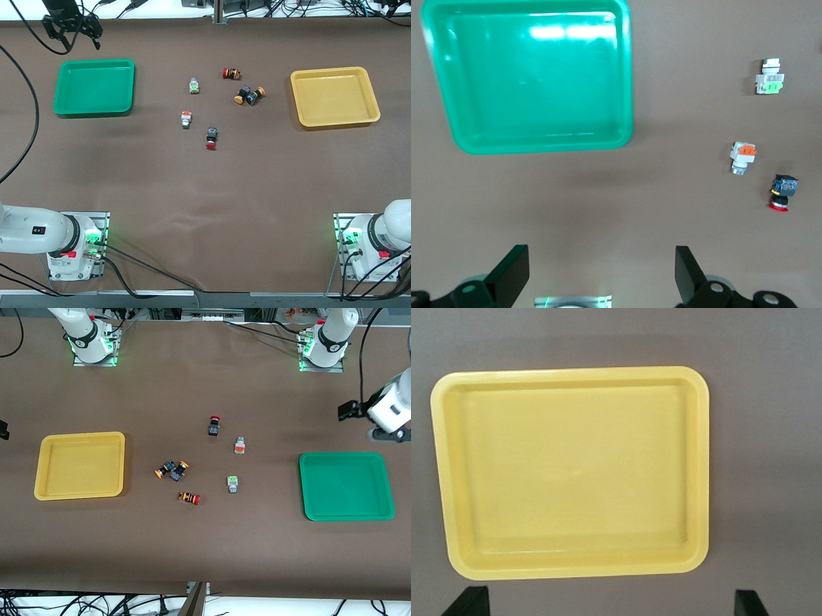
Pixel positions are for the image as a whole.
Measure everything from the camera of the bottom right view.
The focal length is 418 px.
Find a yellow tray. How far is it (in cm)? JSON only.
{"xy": [577, 472], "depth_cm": 54.2}
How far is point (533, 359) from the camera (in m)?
0.516
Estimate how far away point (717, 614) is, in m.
0.583
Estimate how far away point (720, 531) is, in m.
0.562
